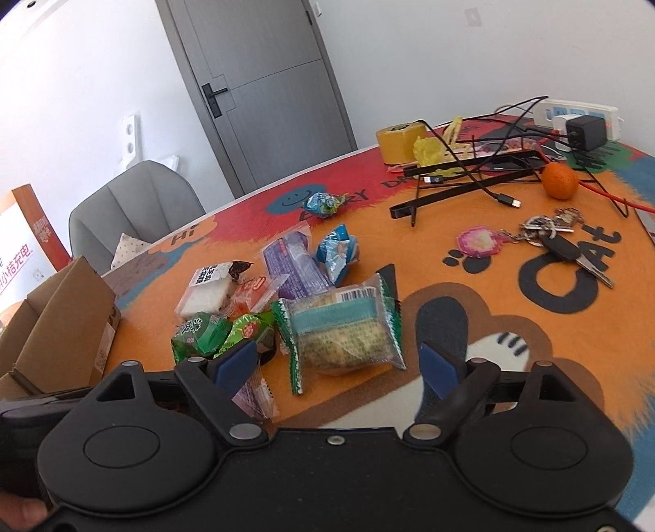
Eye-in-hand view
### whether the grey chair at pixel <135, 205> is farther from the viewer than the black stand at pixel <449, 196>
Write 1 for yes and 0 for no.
1

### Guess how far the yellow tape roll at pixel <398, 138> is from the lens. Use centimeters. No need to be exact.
41 centimeters

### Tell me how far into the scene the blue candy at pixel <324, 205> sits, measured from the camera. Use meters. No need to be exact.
0.34 meters

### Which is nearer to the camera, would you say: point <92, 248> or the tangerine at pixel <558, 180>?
The tangerine at pixel <558, 180>

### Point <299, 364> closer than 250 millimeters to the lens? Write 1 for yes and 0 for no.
1

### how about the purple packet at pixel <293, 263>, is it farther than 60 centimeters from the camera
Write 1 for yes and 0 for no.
0

